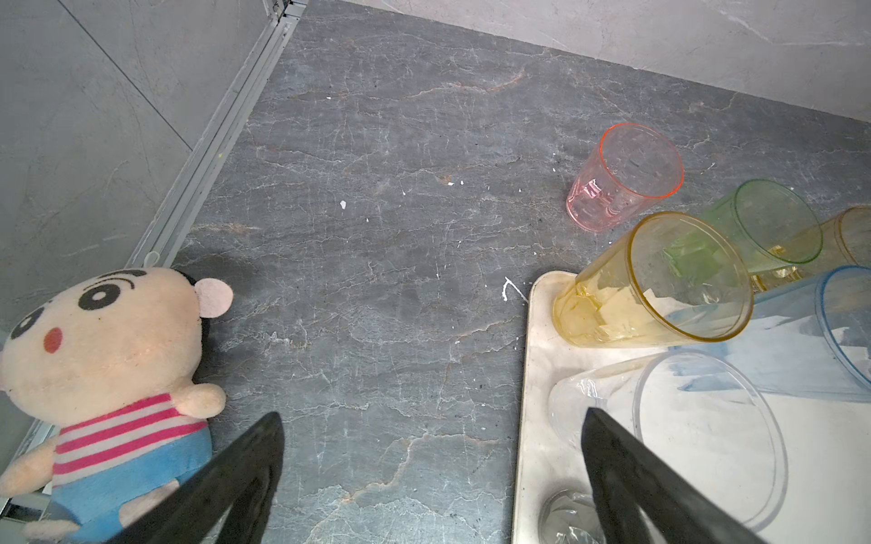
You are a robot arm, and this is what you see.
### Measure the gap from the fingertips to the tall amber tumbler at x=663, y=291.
About 240 millimeters.

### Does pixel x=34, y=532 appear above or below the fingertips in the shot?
Below.

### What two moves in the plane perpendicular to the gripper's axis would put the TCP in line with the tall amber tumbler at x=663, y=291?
185 millimeters to the right; 44 millimeters down.

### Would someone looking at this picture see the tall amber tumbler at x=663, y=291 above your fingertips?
Yes.

